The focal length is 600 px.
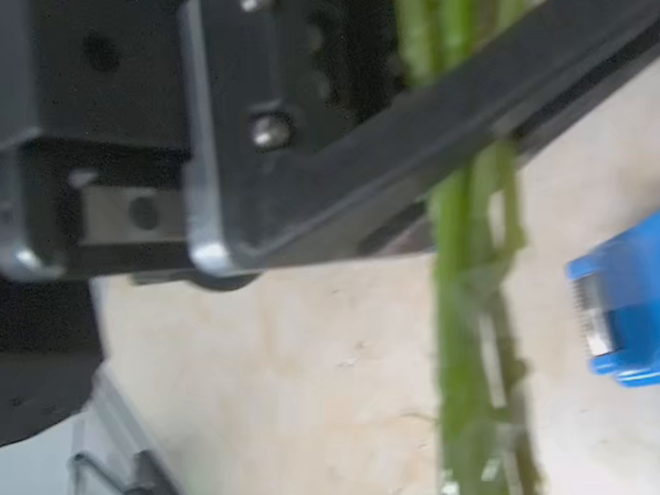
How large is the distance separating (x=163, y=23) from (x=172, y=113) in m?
0.014

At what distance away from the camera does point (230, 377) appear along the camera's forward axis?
0.492 metres

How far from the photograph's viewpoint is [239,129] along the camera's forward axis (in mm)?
103

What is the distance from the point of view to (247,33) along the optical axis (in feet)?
0.332

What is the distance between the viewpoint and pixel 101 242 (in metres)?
0.110

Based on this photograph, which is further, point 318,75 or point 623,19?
point 318,75

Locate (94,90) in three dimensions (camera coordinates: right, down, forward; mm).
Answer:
(-35, -23, 102)

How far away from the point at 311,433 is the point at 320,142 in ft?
1.051

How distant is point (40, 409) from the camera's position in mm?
225

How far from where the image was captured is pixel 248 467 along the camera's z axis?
46.6 cm

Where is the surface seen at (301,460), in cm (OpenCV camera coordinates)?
(-1.5, 13.1, 40.9)

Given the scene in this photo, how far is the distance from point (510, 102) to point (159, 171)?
6.4cm

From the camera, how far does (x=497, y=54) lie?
81mm

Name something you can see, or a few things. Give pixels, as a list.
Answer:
- stems (467, 349)

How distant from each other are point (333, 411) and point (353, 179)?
1.000 ft

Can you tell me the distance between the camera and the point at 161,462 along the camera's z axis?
1.982 ft

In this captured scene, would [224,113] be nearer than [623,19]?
No
